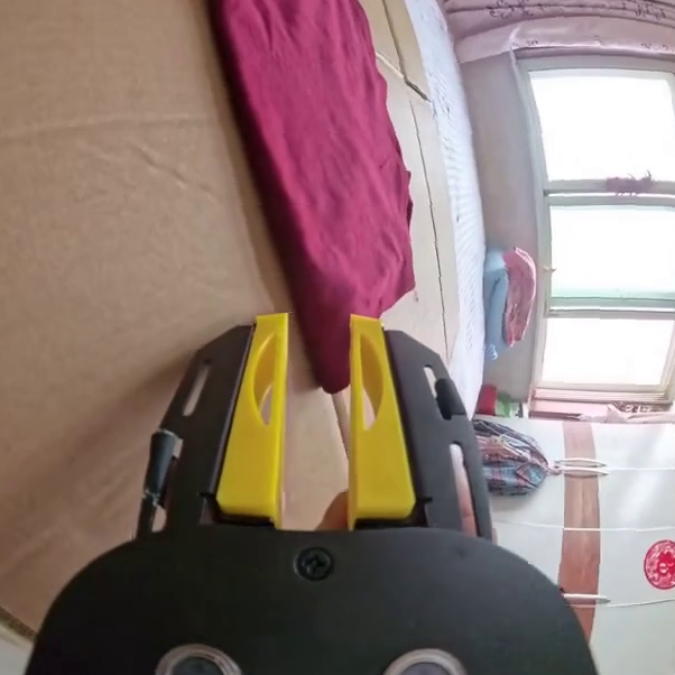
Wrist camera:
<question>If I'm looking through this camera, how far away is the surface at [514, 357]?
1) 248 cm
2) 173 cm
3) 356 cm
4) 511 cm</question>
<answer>3) 356 cm</answer>
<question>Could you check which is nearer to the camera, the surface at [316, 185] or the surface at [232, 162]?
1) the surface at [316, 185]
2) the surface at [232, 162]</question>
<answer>2) the surface at [232, 162]</answer>
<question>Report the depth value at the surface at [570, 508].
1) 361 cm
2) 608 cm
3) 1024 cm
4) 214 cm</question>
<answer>4) 214 cm</answer>
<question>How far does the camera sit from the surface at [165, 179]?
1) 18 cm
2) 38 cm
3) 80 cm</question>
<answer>1) 18 cm</answer>
